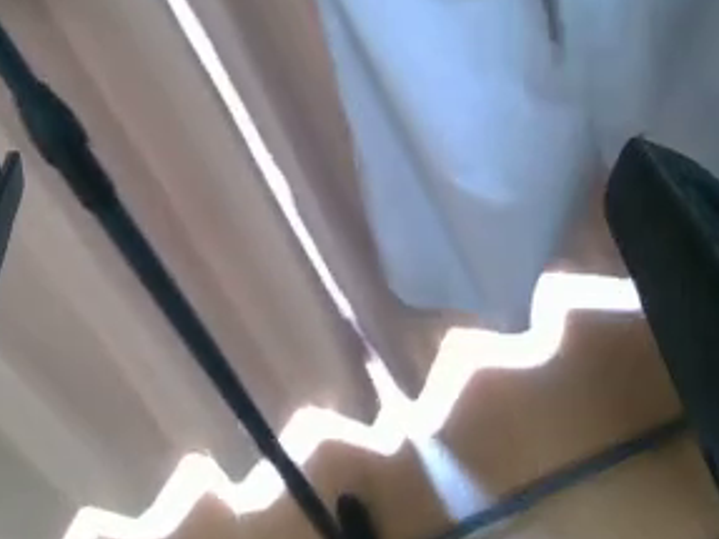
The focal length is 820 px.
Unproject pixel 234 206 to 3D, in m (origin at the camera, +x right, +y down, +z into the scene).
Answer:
(-0.153, -0.076, 0.977)

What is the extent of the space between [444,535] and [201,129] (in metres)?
0.632

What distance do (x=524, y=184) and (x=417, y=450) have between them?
62.3 centimetres

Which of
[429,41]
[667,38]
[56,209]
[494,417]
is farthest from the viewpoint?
[494,417]

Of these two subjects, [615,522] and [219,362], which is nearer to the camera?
[219,362]

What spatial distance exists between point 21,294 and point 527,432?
2.332 ft

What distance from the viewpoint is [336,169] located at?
990 mm

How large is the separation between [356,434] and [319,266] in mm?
353

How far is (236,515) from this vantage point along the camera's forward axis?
1.268 meters

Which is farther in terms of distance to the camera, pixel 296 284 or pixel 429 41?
pixel 296 284

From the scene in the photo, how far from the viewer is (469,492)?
117.3 cm

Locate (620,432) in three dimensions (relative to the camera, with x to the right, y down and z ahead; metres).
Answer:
(0.337, 0.212, 1.151)

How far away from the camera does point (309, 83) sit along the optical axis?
913 millimetres

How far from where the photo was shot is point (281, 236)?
1011 mm

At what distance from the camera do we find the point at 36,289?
3.209ft

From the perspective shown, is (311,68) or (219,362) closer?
(219,362)

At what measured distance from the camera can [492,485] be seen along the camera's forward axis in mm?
1167

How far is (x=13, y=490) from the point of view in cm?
119.3

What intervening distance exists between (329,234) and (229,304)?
0.196 metres

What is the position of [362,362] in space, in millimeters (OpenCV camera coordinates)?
(-2, 131, 1195)

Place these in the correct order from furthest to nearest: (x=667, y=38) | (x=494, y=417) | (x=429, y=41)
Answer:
(x=494, y=417) > (x=429, y=41) > (x=667, y=38)

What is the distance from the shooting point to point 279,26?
855 mm

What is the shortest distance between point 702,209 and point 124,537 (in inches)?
51.45
